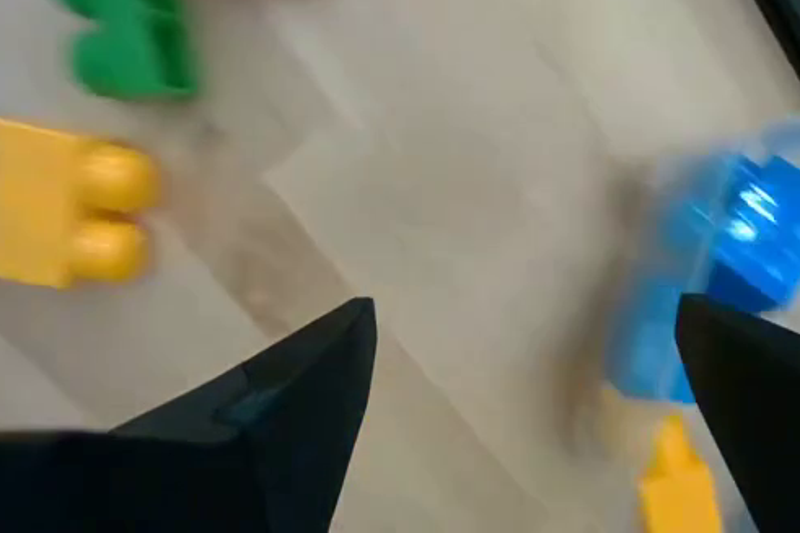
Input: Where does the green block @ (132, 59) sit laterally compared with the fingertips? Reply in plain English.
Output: The left/right displacement of the green block @ (132, 59) relative to the tool tip is 14.2 centimetres left.
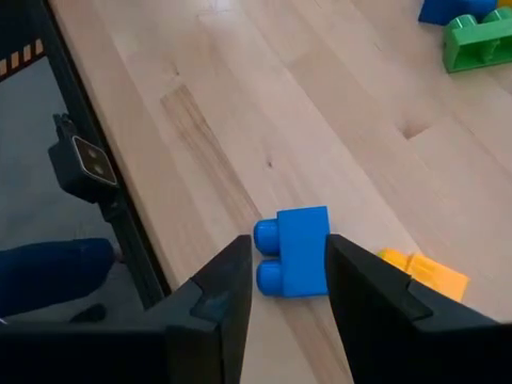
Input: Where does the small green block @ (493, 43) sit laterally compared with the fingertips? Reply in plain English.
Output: The left/right displacement of the small green block @ (493, 43) relative to the tool tip is 18.0 centimetres right.
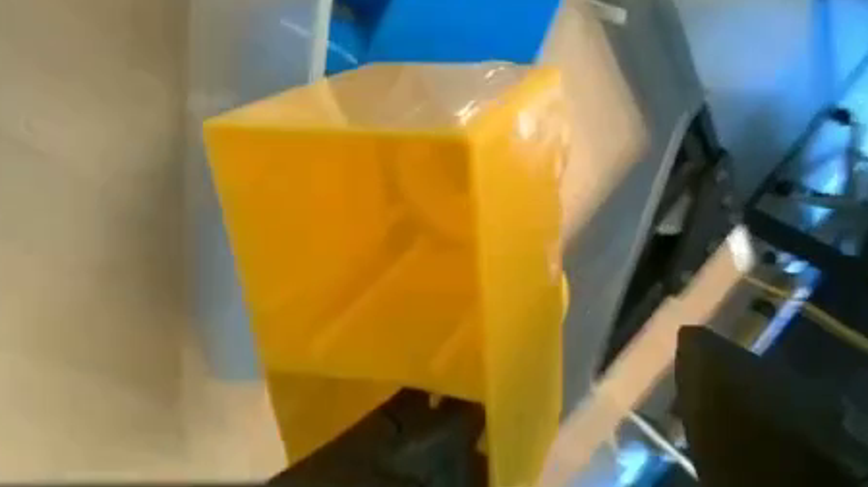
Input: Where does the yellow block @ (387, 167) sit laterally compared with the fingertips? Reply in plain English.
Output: The left/right displacement of the yellow block @ (387, 167) relative to the tool tip is 2.7 centimetres left.
